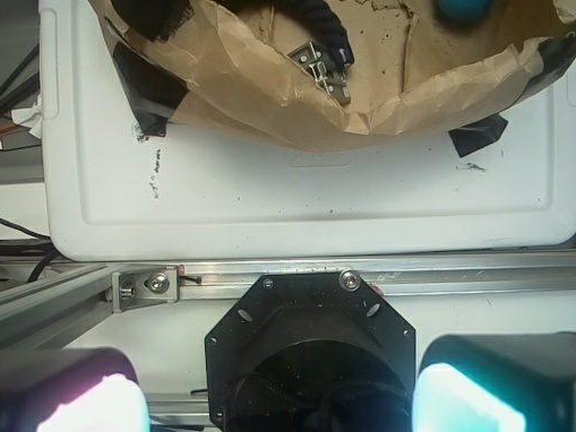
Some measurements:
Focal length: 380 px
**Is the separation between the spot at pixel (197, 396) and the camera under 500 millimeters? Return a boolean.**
true

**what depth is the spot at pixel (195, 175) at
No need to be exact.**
I'd say 293 millimeters.

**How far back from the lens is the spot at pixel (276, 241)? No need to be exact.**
Roughly 289 millimeters from the viewpoint.

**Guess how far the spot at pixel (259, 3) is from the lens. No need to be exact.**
It's 277 millimeters away.

